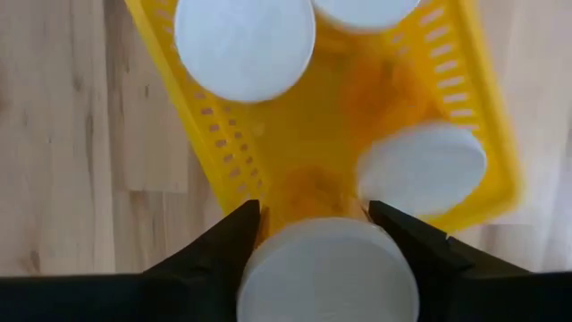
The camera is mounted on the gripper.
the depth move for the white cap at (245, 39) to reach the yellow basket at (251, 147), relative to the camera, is farther
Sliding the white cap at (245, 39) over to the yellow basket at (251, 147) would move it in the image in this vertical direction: down.
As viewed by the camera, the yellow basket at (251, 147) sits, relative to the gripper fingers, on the left.
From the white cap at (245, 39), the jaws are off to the right as seen in the photo.
